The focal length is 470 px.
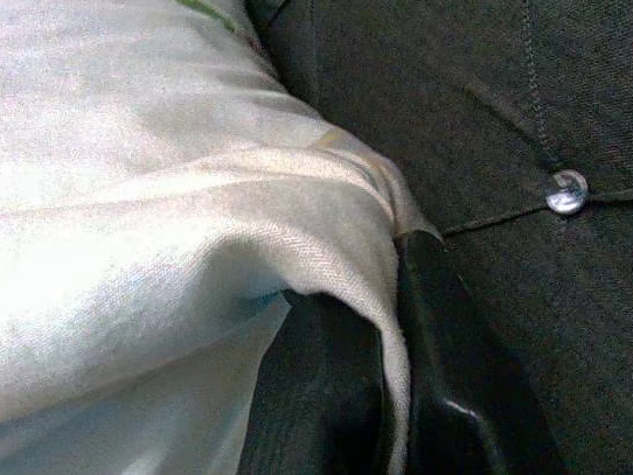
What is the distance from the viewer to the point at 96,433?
0.306ft

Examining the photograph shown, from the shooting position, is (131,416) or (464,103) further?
(464,103)

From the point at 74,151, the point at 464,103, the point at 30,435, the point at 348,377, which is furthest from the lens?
the point at 464,103

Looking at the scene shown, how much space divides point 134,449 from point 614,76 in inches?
6.50

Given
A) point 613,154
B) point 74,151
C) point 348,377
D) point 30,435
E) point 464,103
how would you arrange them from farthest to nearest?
point 464,103
point 613,154
point 74,151
point 30,435
point 348,377

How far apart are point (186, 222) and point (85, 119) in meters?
0.079

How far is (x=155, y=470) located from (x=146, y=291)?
50 mm

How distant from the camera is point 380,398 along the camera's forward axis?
0.200 feet

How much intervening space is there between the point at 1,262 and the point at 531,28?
6.66 inches

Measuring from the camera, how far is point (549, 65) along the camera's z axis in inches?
6.31

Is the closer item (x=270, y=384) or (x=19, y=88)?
(x=270, y=384)

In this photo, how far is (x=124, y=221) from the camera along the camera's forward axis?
74 mm

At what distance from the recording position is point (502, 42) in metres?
0.172

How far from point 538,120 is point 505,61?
26mm

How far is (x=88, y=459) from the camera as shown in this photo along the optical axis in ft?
0.310

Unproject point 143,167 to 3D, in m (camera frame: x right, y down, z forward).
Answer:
(-0.040, -0.016, 0.112)

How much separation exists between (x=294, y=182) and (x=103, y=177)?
53mm

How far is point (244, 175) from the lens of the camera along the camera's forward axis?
84mm

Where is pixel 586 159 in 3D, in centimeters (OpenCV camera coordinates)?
(9.2, -2.7, 15.9)

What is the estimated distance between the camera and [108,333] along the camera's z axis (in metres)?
0.069

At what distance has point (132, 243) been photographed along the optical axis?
7.0 centimetres

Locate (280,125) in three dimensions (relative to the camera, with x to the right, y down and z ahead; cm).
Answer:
(-1.0, -3.2, 13.7)

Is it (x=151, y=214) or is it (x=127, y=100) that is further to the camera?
(x=127, y=100)
